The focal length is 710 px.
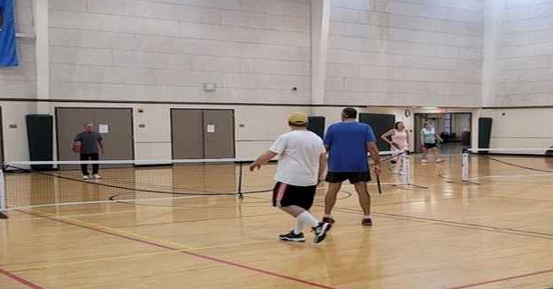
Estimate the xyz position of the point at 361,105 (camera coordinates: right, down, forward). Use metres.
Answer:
(3.55, -1.63, 29.32)

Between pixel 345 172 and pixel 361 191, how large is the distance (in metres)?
0.49

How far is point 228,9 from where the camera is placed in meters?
26.8

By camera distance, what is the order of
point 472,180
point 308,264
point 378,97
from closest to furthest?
point 308,264
point 472,180
point 378,97

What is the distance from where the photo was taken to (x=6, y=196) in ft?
51.8

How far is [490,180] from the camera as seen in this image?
1790 cm

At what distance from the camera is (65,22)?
24.1 meters

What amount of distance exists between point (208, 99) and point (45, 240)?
17766 mm

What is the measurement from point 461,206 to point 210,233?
4812 mm

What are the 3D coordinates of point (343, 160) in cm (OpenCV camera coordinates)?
(90, 22, 955)

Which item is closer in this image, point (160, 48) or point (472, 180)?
point (472, 180)

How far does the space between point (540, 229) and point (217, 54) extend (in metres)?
19.0

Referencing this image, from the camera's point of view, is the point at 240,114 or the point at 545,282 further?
the point at 240,114

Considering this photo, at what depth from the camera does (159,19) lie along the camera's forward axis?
84.2 feet

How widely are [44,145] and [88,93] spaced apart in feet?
7.26

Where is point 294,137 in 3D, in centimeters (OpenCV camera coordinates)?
(22, -8, 827)

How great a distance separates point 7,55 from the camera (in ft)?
77.1

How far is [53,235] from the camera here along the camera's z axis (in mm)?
9688

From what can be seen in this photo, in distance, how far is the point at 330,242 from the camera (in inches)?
338

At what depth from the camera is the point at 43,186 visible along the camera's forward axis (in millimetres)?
18469

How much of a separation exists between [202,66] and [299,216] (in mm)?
18812

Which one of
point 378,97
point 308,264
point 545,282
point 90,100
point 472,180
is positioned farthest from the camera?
point 378,97

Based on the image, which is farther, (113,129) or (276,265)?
(113,129)
